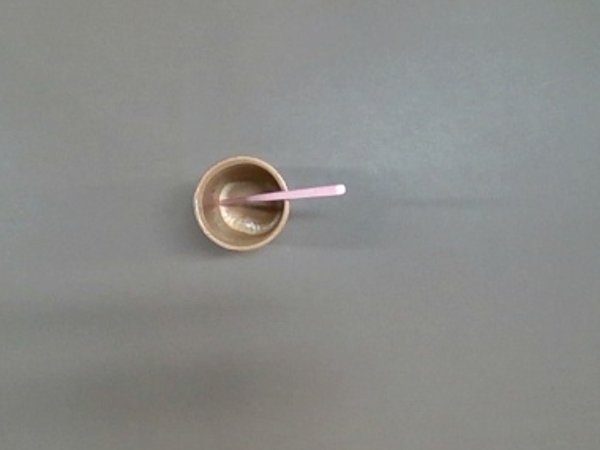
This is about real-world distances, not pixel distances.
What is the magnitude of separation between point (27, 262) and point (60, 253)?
38 millimetres

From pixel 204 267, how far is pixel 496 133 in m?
0.341

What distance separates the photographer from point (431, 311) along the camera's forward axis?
65.9cm

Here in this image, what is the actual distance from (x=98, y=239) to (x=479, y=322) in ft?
1.380

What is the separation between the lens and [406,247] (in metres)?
0.657

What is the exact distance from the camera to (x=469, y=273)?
2.156 ft

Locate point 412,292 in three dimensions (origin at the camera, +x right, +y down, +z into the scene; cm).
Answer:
(12.1, 7.4, 65.8)

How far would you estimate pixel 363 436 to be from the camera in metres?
0.663

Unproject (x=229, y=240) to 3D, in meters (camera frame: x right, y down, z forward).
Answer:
(-0.065, 0.015, 0.567)

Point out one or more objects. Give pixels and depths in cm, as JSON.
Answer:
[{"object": "orange-brown cup", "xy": [242, 204], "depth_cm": 63.6}]

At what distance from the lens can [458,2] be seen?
2.120ft

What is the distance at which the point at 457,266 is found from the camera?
0.657 m

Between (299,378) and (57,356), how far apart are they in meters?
0.267

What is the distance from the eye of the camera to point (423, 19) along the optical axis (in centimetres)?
64.7

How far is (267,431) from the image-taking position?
26.11 inches
